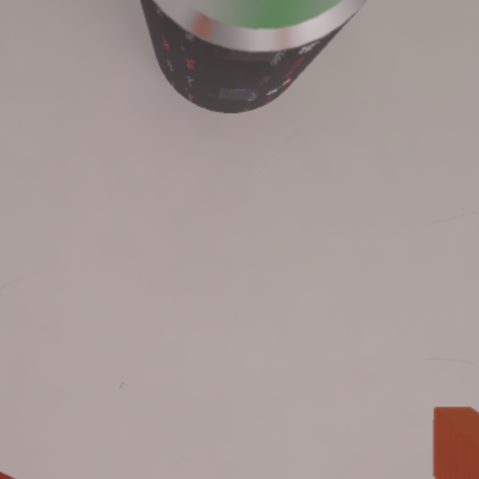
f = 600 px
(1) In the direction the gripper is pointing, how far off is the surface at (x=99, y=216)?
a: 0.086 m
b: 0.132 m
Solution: b: 0.132 m
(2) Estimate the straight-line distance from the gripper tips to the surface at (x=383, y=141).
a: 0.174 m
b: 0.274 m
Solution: a: 0.174 m
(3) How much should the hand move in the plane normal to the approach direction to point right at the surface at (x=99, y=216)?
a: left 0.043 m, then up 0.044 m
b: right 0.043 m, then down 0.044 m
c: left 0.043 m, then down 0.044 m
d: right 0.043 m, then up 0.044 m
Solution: a: left 0.043 m, then up 0.044 m
